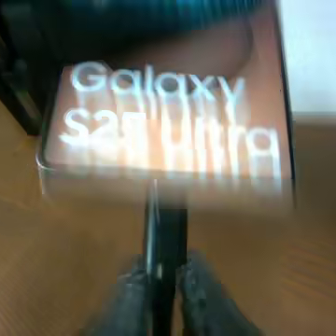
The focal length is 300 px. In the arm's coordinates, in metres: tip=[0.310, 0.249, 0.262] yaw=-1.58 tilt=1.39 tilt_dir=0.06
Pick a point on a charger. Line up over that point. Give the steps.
Charger: pixel (167, 226)
Spot straight below the gripper: (158, 277)
Gap right in the picture ≈ 0.009 m
Gap up in the picture ≈ 0.005 m
Picture right, in the arm's axes = (cos(yaw), sin(yaw)) = (cos(-1.58), sin(-1.58)) = (-0.009, -1.000)
Picture up, in the arm's axes = (-sin(yaw), cos(yaw)) = (1.000, -0.009)
Move = gap right × picture right + gap up × picture up = 0.009 × (-0.009, -1.000) + 0.005 × (1.000, -0.009) = (0.005, -0.009) m
New position = tip + move = (0.310, 0.249) + (0.005, -0.009) = (0.315, 0.240) m
Distance to move = √(0.005² + (-0.009)²) = 0.010 m
Lined up already (within 0.02 m)? 0.010 < 0.02, so yes
